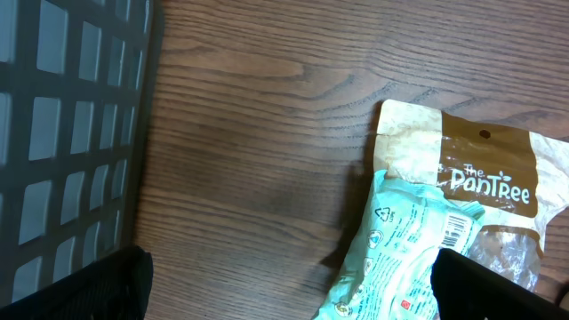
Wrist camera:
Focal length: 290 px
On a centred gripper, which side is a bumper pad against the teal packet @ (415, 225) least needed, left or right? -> left
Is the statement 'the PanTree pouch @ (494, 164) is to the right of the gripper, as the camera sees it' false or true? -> true
